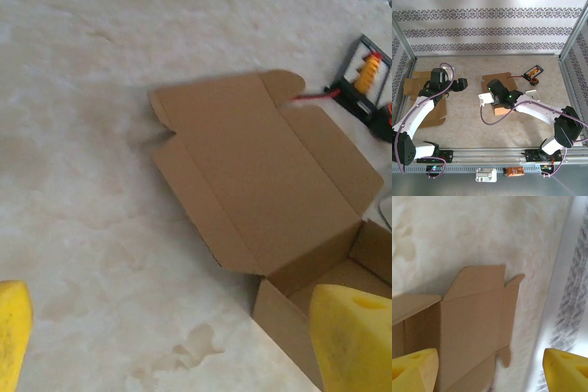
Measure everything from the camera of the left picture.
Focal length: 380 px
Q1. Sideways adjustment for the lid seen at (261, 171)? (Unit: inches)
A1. 3.5 in right

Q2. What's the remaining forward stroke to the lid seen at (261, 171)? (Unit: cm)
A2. 26.4 cm

